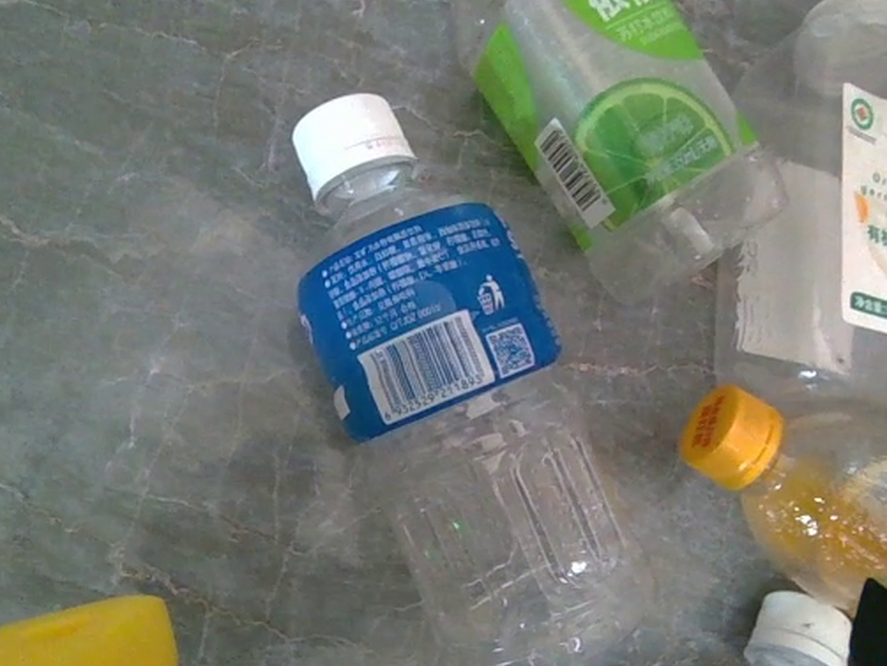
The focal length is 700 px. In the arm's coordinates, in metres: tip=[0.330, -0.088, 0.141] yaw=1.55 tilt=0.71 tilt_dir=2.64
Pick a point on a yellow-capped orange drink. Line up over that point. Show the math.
Yellow-capped orange drink: at (864, 507)
Where the gripper would land: (361, 539)
Gap right in the image ≈ 0.144 m
Gap up in the image ≈ 0.008 m
Image right, in the arm's axes = (cos(yaw), sin(yaw)) = (cos(1.55), sin(1.55)) = (0.021, 1.000)
Image up, in the arm's axes = (-sin(yaw), cos(yaw)) = (-1.000, 0.021)
Move = gap right · image right + gap up · image up = 0.144 · (0.021, 1.000) + 0.008 · (-1.000, 0.021) = (-0.005, 0.144) m
New position = tip + move = (0.330, -0.088) + (-0.005, 0.144) = (0.325, 0.056) m
Distance to move = √((-0.005)² + 0.144²) = 0.144 m
Lined up before moving (within 0.02 m)? 0.144 ≥ 0.02, so no
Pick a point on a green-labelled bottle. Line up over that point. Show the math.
Green-labelled bottle: at (626, 101)
Where the gripper would land: (361, 539)
Gap right in the image ≈ 0.065 m
Gap up in the image ≈ 0.127 m
Image right, in the arm's axes = (cos(yaw), sin(yaw)) = (cos(1.55), sin(1.55)) = (0.021, 1.000)
Image up, in the arm's axes = (-sin(yaw), cos(yaw)) = (-1.000, 0.021)
Move = gap right · image right + gap up · image up = 0.065 · (0.021, 1.000) + 0.127 · (-1.000, 0.021) = (-0.126, 0.068) m
New position = tip + move = (0.330, -0.088) + (-0.126, 0.068) = (0.204, -0.020) m
Distance to move = √((-0.126)² + 0.068²) = 0.143 m
Lined up before moving (within 0.02 m)? 0.143 ≥ 0.02, so no
